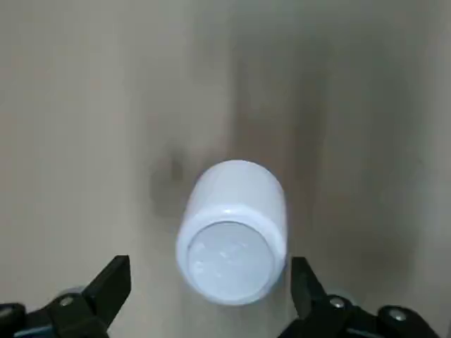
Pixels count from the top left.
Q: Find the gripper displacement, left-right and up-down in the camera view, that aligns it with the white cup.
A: 0.5 in right and 0.9 in up
